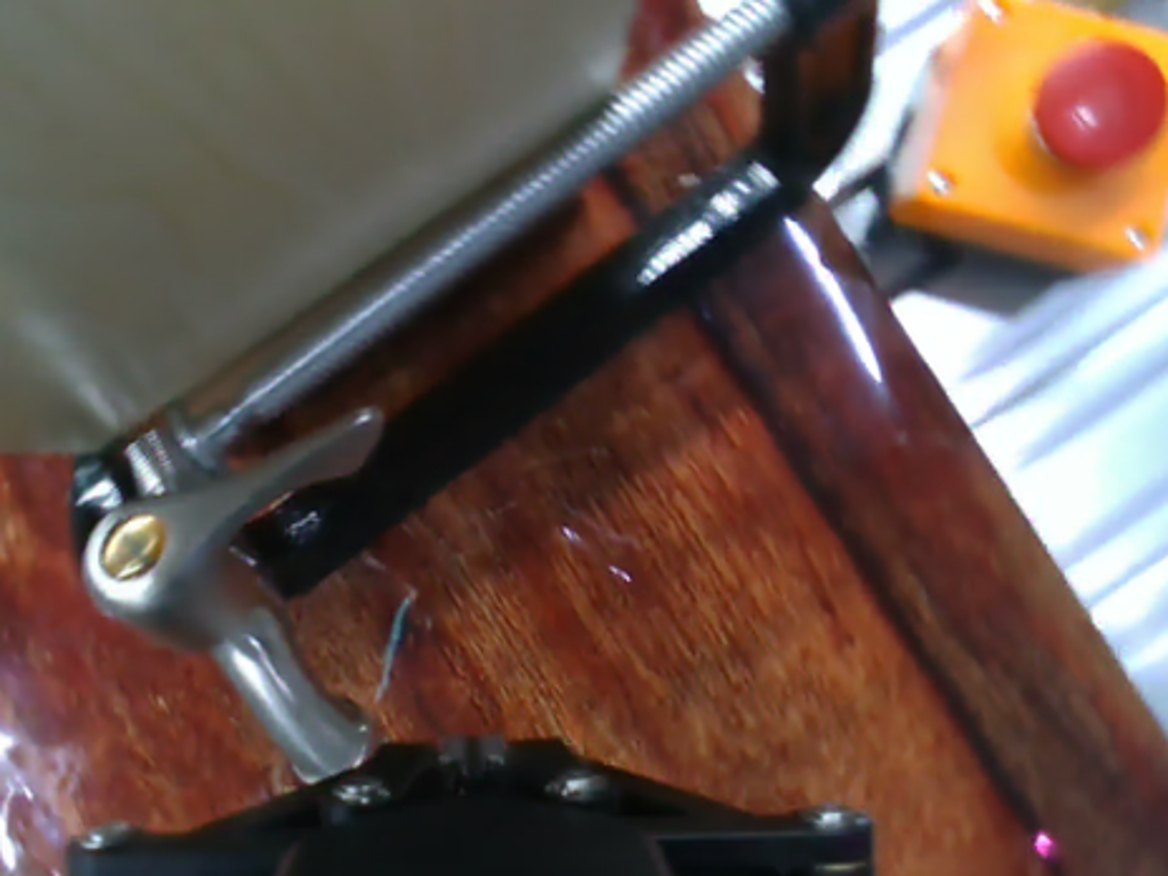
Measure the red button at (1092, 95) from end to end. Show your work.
Physical size: about 3.7 cm
Edge pixels: (1062, 58), (1138, 153)
Size in pixels = sqrt((1138 - 1062)^2 + (153 - 58)^2) = 122 px
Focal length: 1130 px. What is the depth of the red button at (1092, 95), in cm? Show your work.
Depth = focal length * physical size / size in pixels = 1130 * 3.7 / 122 = 34.3 cm
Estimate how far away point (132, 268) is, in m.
0.202
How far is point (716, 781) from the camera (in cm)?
42.4
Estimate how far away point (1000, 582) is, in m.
0.422
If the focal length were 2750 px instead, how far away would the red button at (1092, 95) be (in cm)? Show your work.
Depth = focal length * physical size / size in pixels = 2750 * 3.7 / 122 = 83.4 cm
